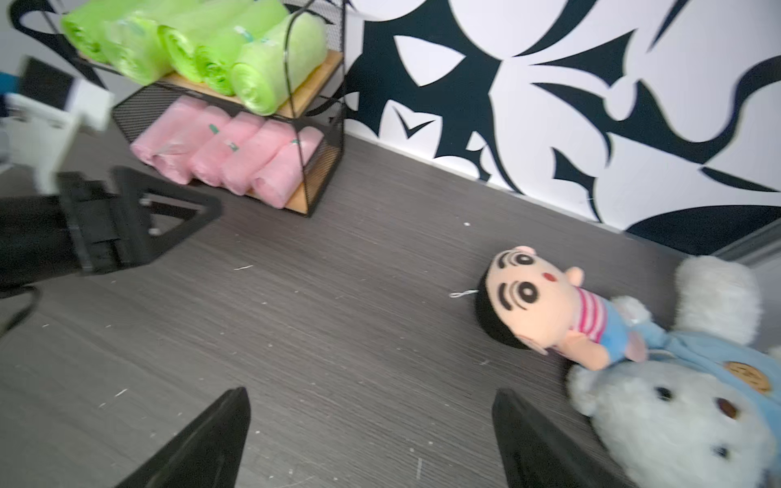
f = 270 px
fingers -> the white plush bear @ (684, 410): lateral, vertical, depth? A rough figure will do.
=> right 0.29 m, then down 0.15 m, then forward 0.10 m
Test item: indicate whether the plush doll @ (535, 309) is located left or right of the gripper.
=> right
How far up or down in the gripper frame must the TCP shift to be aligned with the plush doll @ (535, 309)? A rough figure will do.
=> down 0.10 m
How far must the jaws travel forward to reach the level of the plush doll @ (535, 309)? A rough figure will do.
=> around 0.17 m
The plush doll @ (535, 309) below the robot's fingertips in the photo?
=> no
